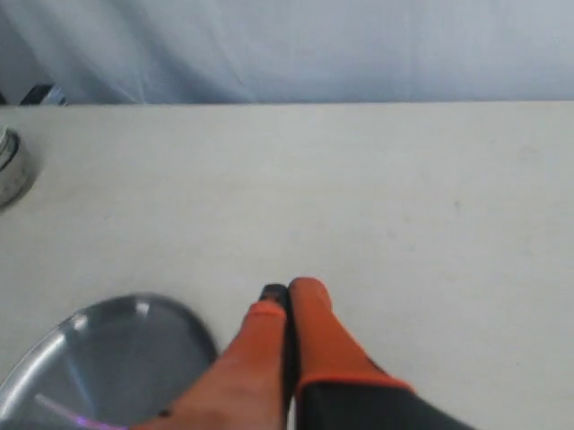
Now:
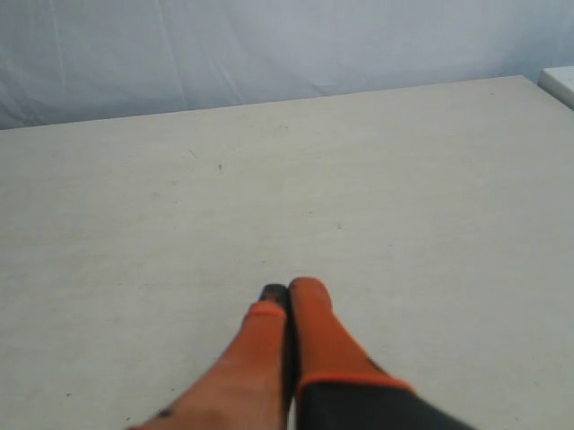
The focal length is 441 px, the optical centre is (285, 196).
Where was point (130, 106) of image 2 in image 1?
[352, 96]
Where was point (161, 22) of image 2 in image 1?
[406, 22]
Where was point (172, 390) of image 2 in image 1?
out of view
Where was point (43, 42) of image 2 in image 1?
[281, 36]
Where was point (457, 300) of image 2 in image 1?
out of view
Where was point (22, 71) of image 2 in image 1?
[257, 59]
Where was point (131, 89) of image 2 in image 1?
[357, 82]
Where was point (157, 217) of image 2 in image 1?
[399, 271]
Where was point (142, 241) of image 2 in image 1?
[389, 301]
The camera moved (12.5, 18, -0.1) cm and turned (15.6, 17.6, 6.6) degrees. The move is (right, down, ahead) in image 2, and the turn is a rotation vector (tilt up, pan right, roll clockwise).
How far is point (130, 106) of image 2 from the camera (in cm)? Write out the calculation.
Match in image 1: (352, 96)
Lens distortion: small
Corrected for the turn = (352, 96) rotated by (-15.6, -17.6, -6.6) degrees = (210, 219)
Shift in y = 219 - 106 = 113 px
Pixels from centre = 219 - 196 = 23 px
Depth = (focal length * move down - pixels from centre * move ahead) / shift = (441 * 18 - 23 * (-0.1)) / 113 = (7938 - (-2.3)) / 113 = 7940.3 / 113 = 70.3 cm
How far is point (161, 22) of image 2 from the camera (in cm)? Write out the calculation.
Match in image 1: (406, 22)
Lens distortion: small
Corrected for the turn = (406, 22) rotated by (-15.6, -17.6, -6.6) degrees = (252, 150)
Shift in y = 150 - 22 = 128 px
Pixels from centre = 150 - 196 = -46 px
Depth = (focal length * move down - pixels from centre * move ahead) / shift = (441 * 18 - (-46) * (-0.1)) / 128 = (7938 - 4.6) / 128 = 7933.4 / 128 = 62.0 cm
